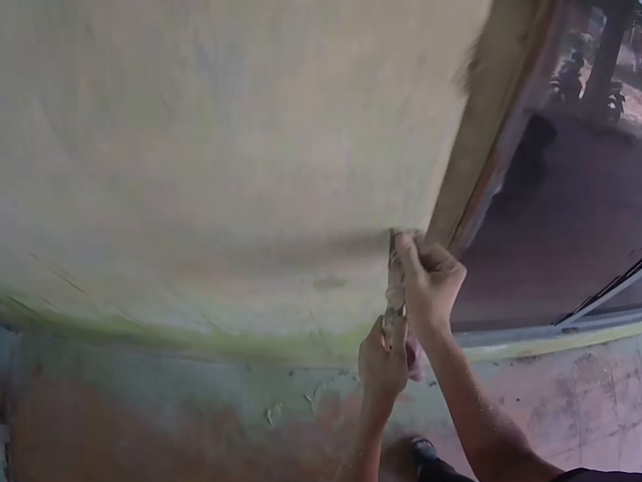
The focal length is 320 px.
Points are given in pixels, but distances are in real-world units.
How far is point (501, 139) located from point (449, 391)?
1.003 feet

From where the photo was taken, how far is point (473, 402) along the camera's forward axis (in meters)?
0.322

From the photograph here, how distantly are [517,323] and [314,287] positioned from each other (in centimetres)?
185.0

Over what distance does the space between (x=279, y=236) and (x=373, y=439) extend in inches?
11.58

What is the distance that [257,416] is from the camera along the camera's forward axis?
1239 millimetres

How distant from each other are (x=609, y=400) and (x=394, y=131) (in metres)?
1.880

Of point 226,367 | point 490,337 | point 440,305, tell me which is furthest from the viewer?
point 226,367

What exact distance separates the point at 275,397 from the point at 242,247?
1.087m

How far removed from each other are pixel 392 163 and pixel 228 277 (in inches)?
14.12

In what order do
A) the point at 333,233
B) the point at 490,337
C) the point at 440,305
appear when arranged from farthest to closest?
the point at 490,337 → the point at 333,233 → the point at 440,305

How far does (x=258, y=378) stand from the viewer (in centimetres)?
131.2

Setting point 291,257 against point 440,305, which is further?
point 291,257

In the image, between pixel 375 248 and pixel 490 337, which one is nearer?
pixel 375 248

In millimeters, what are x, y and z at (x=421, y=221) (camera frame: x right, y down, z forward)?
(120, -24, 375)

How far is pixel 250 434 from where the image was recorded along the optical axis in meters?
1.191

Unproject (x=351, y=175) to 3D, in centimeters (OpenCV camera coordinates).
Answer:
(2.9, -6.5, 31.6)

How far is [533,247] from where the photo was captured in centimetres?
159.4

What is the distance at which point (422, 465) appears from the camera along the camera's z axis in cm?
103.7

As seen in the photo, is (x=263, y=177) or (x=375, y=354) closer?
(x=263, y=177)

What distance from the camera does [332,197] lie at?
346 mm

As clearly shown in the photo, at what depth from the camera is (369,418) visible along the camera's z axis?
14.48 inches

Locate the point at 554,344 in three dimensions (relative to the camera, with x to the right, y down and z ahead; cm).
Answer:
(95.5, 42.4, 102.6)

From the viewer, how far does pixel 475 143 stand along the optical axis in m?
0.294
